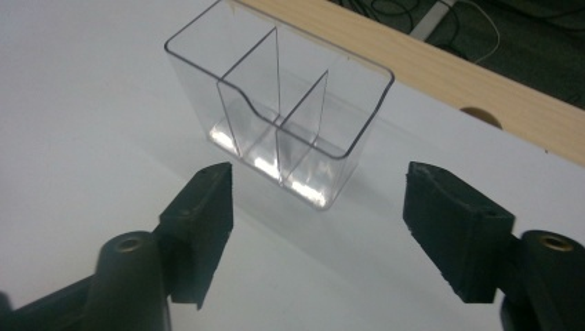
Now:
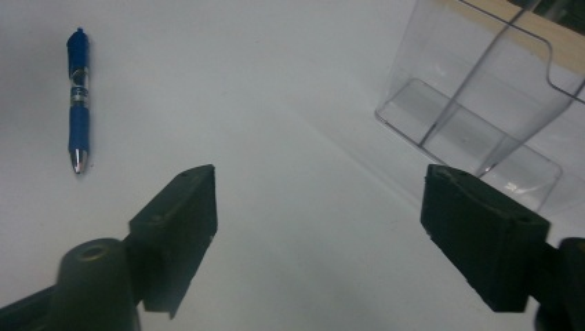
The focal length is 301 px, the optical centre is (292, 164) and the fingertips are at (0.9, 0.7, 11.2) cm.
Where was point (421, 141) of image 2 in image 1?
[244, 155]
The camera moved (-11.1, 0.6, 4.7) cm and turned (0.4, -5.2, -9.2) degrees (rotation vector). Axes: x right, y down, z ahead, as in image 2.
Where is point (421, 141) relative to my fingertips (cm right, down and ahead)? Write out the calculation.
Match in image 1: (244, 155)
Lens distortion: small
Without the rotation = (244, 155) rotated by (-0.4, 5.2, 9.2) degrees = (273, 152)
Shift in x = 273 - 421 = -148 px
Pixels from centre = 273 - 292 = -19 px
Depth = (focal length * move right - pixels from centre * move ahead) / shift = (301 * (-11.1) - (-19) * 4.7) / (-148) = (-3341.1 - (-89.3)) / (-148) = -3251.8 / (-148) = 22.0 cm
Right of the camera = (x - centre x) * depth / focal length = (421 - 292) * 22.0 / 301 = 9.4 cm
Down from the camera = (y - centre y) * depth / focal length = (141 - 164) * 22.0 / 301 = -1.7 cm
Offset = (right, down, depth) - fingertips = (9.4, -1.7, 22.0) - (0.9, 0.7, 11.2) = (8.5, -2.4, 10.8) cm
Between the fingers? no
